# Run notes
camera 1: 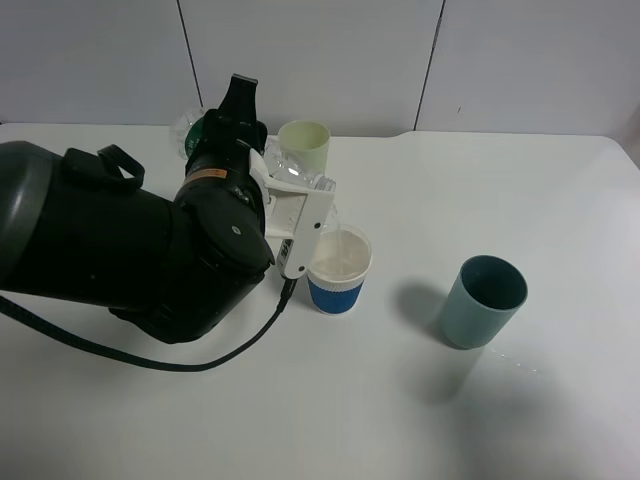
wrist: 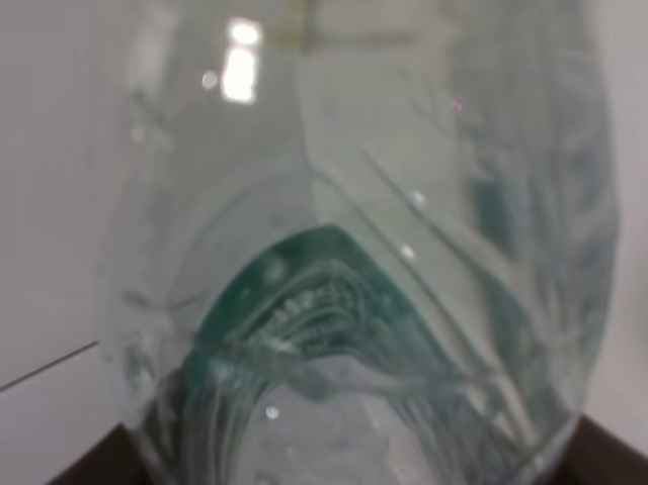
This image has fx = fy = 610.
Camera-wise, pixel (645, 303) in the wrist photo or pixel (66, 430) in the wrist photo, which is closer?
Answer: Pixel (645, 303) in the wrist photo is the nearer one.
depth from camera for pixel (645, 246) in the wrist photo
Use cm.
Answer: Maybe 26.8 cm.
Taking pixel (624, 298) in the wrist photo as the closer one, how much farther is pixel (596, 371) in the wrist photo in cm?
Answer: My estimate is 5.1 cm.
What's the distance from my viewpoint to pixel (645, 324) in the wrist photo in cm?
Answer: Looks like 29.3 cm.
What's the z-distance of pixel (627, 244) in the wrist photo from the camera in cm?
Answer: Depth: 28.0 cm.
